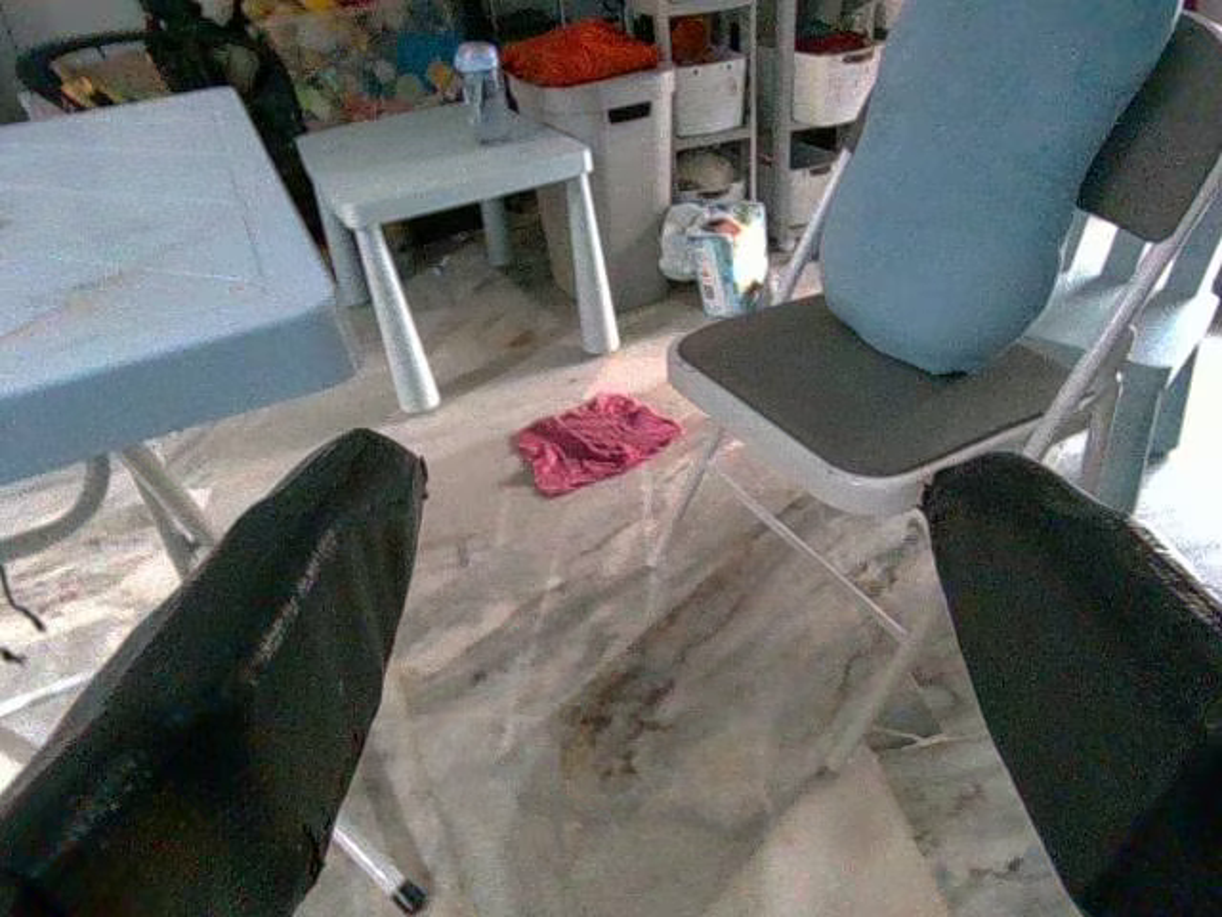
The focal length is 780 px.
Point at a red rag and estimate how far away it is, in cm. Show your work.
Pixel: (594, 438)
Opposite edges: (527, 469), (659, 414)
Apparent span = sqrt((659 - 527)^2 + (469 - 414)^2) = 143 px
Physical span: about 27.4 cm
Distance = focal length * physical span / apparent span = 780 * 27.4 / 143 = 149.5 cm
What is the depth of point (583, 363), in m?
1.647
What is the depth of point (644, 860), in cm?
84.0
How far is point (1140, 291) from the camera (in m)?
0.693
